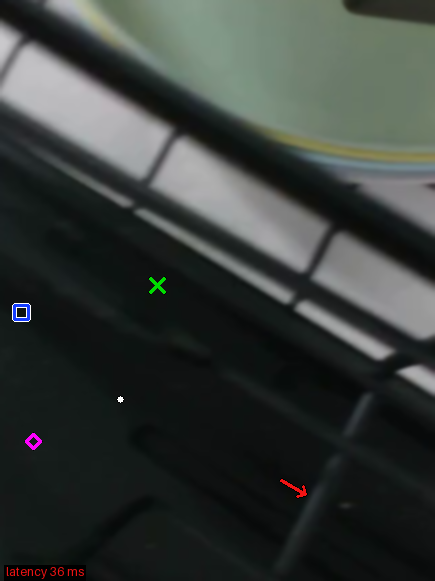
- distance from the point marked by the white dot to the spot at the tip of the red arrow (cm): 5.1
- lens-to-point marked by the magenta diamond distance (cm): 20.9
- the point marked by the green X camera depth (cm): 21.3
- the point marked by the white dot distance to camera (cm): 20.9
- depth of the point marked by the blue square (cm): 21.4
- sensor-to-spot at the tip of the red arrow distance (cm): 20.3
